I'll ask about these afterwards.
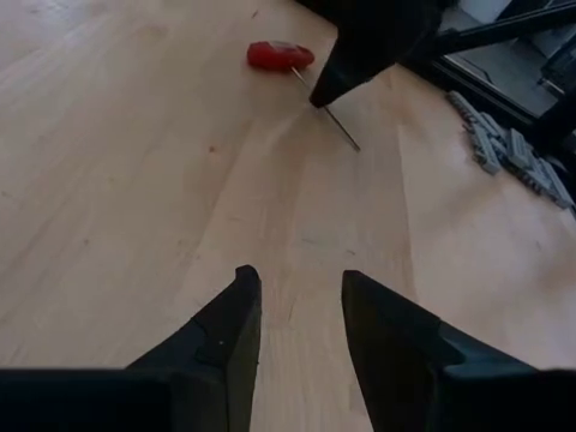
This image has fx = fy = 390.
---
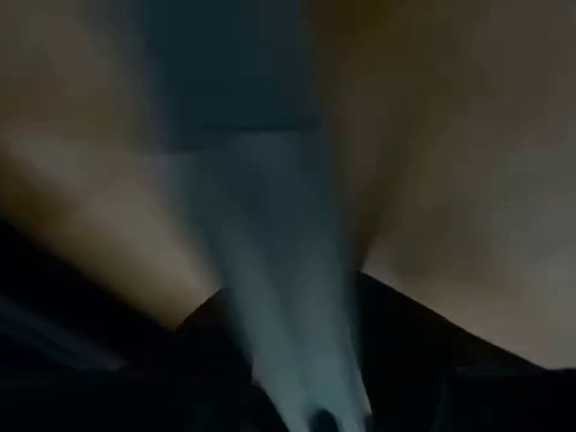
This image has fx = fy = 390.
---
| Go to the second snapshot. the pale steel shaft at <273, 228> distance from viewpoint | 10 cm |
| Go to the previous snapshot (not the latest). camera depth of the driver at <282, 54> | 33 cm |
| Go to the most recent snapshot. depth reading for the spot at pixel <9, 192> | 10 cm |
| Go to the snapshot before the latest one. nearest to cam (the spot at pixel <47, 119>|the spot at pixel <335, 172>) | the spot at pixel <47, 119> |
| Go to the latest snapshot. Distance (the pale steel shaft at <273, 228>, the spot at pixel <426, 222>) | 4 cm |
